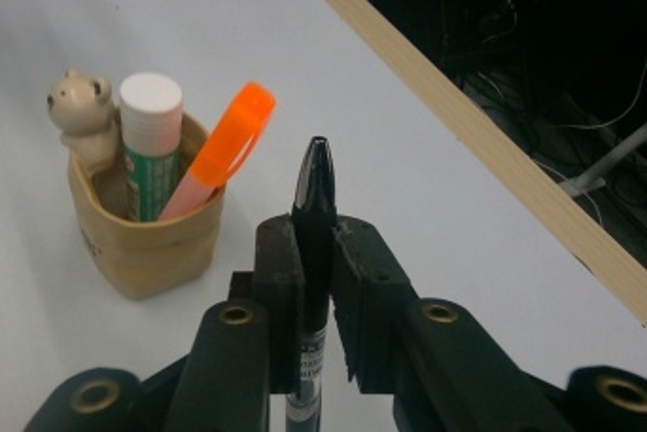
For the orange marker @ (229, 143), the width is 0.6 inches.
Along the camera's viewing axis, the black pen @ (313, 215) is 3.8 inches out.
Seen from the camera, of the orange marker @ (229, 143) and the tan cup @ (150, 254) the further one is the tan cup.
The true length of the orange marker @ (229, 143), not its pixel size, is 2.6 inches.
